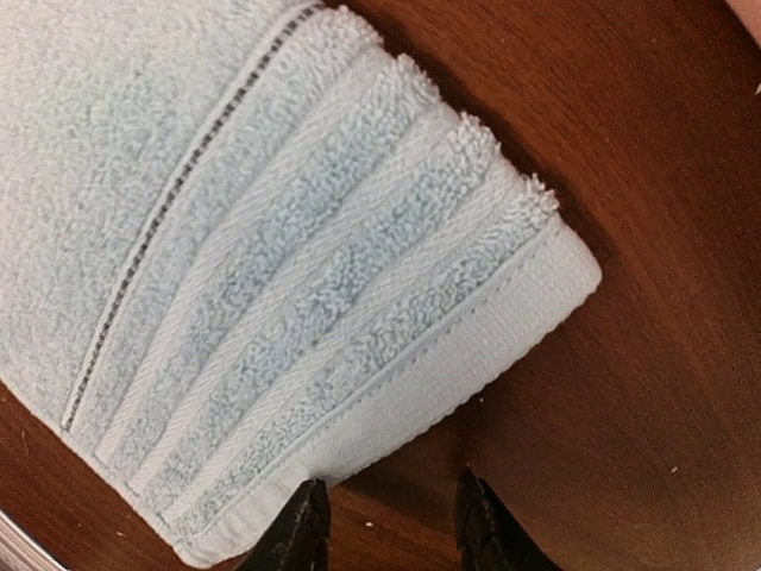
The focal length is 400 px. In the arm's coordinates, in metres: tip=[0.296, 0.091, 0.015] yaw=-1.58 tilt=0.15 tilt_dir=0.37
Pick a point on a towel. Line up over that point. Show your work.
Towel: at (274, 258)
Spot straight below the gripper: (394, 480)
Gap right in the image ≈ -0.023 m
Gap up in the image ≈ 0.062 m
Image right, in the arm's axes = (cos(yaw), sin(yaw)) = (cos(-1.58), sin(-1.58)) = (-0.009, -1.000)
Image up, in the arm's axes = (-sin(yaw), cos(yaw)) = (1.000, -0.009)
Move = gap right · image right + gap up · image up = -0.023 · (-0.009, -1.000) + 0.062 · (1.000, -0.009) = (0.062, 0.022) m
New position = tip + move = (0.296, 0.091) + (0.062, 0.022) = (0.358, 0.113) m
Length of the move = √(0.062² + 0.022²) = 0.066 m
Lined up before the move (within 0.02 m)? 0.066 ≥ 0.02, so no
